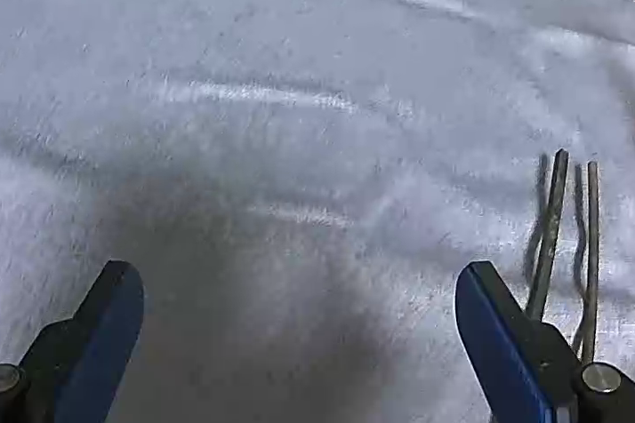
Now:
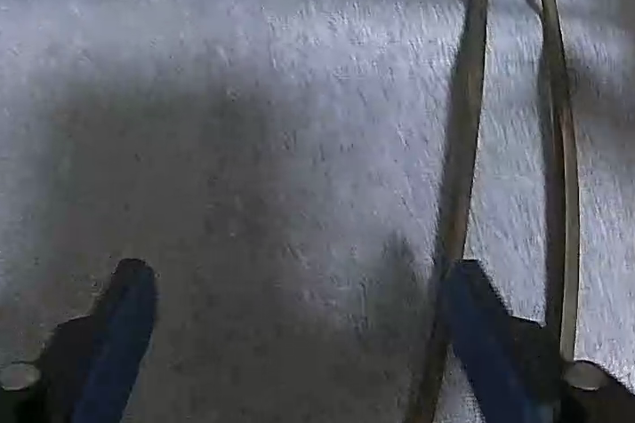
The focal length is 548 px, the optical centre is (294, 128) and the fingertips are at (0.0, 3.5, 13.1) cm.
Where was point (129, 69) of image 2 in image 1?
[267, 305]
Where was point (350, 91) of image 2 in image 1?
[436, 352]
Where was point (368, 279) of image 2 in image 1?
out of view
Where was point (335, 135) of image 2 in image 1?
[419, 383]
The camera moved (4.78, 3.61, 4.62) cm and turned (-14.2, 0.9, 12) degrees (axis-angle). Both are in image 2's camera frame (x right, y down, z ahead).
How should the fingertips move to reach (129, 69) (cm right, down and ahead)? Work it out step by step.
Same point in image 1: (267, 305)
Lens distortion: small
Without the rotation = (267, 305) rotated by (14.2, -0.9, -12) degrees = (282, 167)
Shift in x = 282 - 129 = 153 px
Pixels from centre = 282 - 294 = -12 px
Depth = (focal length · move right - pixels from centre · move ahead) / shift = (548 · 4.78 - (-12) · 4.62) / 153 = (2619.44 - (-55.44)) / 153 = 2674.88 / 153 = 17.5 cm
Right of the camera ≈ -5.5 cm
Down from the camera ≈ -1.9 cm
Offset = (right, down, depth) - fingertips = (-5.5, -1.9, 17.5) - (0.0, 3.5, 13.1) = (-5.5, -5.4, 4.4) cm
Between the fingers? no
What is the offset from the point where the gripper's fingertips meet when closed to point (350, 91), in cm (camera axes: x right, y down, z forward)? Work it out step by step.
Same point in image 1: (436, 352)
Lens distortion: too large to triangulate
Depth ≈ 17.0 cm
Right of the camera = (x - centre x) · depth / focal length = (350 - 294) · 17.0 / 548 = 1.7 cm
Down from the camera = (y - centre y) · depth / focal length = (91 - 128) · 17.0 / 548 = -1.1 cm
Offset = (right, down, depth) - fingertips = (1.7, -1.1, 17.0) - (0.0, 3.5, 13.1) = (1.7, -4.6, 3.9) cm
Between the fingers? no
